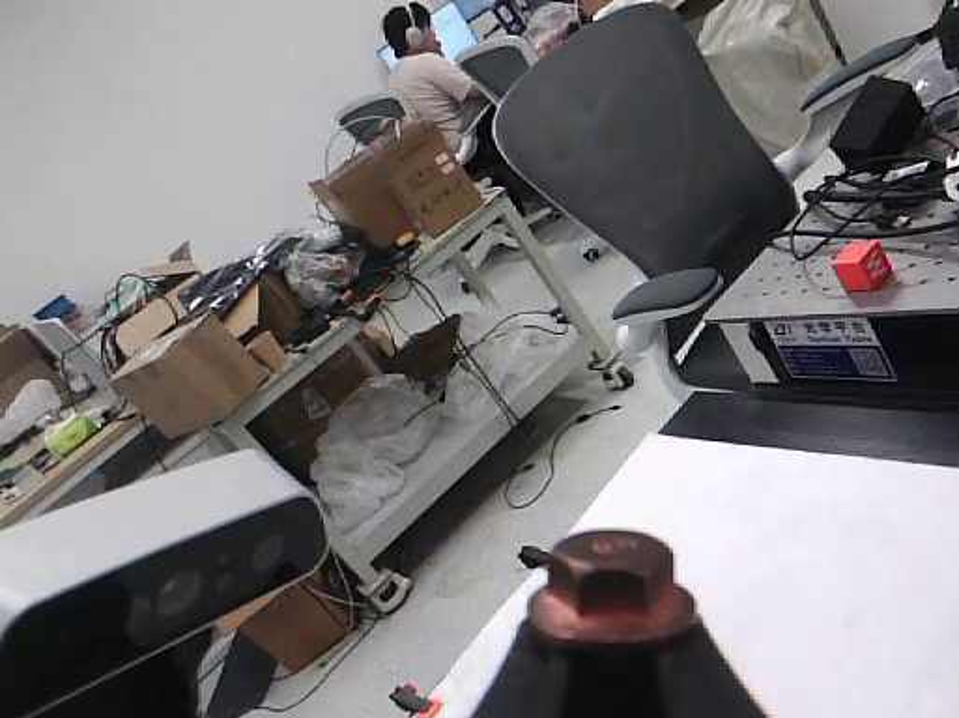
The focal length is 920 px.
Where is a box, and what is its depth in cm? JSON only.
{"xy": [193, 374], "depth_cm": 222.4}
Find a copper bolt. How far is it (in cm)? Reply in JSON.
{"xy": [612, 593], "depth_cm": 10.1}
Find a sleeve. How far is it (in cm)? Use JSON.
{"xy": [445, 75], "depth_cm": 477.7}
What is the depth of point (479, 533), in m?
2.704
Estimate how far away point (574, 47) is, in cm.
164.3
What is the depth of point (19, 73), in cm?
380.2
